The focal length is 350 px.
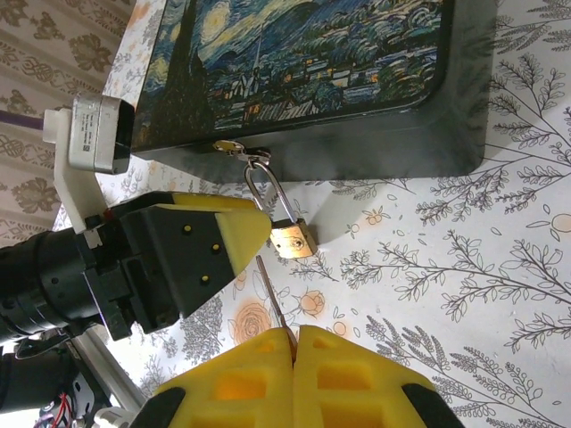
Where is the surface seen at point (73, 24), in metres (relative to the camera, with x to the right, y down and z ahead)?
(-0.384, -0.339, 0.616)

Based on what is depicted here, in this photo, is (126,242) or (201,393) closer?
(201,393)

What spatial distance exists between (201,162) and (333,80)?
0.13 metres

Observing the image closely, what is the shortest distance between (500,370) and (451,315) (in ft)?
0.10

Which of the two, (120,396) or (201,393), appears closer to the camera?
(201,393)

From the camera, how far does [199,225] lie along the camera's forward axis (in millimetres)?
174

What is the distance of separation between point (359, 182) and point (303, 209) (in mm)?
47

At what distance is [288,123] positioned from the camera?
167mm

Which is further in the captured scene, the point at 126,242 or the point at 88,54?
the point at 88,54

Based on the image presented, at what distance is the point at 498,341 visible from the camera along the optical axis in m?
0.17

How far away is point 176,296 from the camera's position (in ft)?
0.57

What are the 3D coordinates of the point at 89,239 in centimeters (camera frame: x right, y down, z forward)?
(-9.9, 1.3, 17.2)

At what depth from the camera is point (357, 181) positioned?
23.6 centimetres

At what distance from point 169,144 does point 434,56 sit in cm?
17.2

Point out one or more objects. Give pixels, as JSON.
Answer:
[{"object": "key", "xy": [270, 293]}]

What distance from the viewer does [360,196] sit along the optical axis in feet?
0.76

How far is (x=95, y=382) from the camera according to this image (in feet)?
1.25

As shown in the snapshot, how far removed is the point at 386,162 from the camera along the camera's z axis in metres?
0.19
